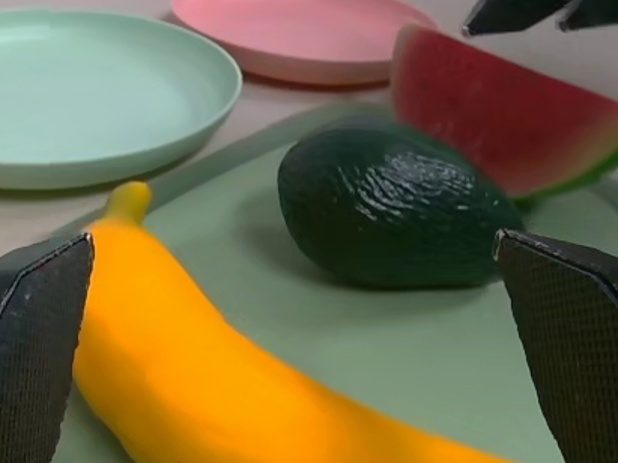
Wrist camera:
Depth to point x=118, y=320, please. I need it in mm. Its depth is about 144 mm.
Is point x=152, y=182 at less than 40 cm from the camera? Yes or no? Yes.
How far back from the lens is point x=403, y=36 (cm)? Roughly 28.8 cm from the viewpoint.
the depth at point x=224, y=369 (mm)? Around 139 mm.
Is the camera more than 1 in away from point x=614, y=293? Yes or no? Yes.
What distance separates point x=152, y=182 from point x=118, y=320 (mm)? Around 117 mm.
